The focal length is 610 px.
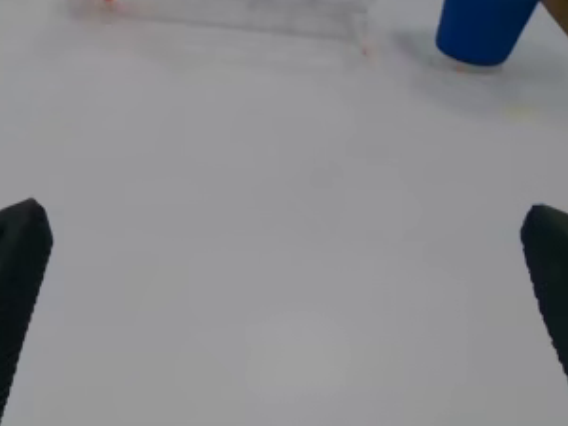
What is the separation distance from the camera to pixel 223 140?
39.2cm

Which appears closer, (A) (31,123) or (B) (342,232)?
(B) (342,232)

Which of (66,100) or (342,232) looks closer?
(342,232)

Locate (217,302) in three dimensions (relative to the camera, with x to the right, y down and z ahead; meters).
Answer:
(-0.032, 0.043, 0.293)

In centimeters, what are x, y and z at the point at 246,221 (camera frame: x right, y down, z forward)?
(-2.1, 0.5, 33.8)

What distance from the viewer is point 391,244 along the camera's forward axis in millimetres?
341

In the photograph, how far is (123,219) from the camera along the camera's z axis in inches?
12.81

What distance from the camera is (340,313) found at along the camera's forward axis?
29.8 cm

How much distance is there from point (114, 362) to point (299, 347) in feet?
0.273

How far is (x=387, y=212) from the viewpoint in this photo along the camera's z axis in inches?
14.24

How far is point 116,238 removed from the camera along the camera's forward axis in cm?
31.5

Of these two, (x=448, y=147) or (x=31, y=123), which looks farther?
(x=448, y=147)

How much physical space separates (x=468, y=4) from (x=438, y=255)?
0.227 metres

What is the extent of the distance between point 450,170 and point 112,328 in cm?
23.8

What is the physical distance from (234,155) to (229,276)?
10.2 cm

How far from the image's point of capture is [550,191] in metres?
0.398

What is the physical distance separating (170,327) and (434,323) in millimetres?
128

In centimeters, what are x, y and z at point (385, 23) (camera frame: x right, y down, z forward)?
(8.8, -16.5, 55.5)

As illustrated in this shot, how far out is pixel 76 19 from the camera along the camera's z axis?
0.489 meters

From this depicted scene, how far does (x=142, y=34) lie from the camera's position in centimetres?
48.4

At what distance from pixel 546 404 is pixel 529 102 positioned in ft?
0.895

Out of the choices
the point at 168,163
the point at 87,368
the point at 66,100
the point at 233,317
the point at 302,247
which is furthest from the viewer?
the point at 66,100

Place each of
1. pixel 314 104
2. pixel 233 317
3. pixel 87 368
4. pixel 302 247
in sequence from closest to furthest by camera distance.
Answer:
pixel 87 368 → pixel 233 317 → pixel 302 247 → pixel 314 104
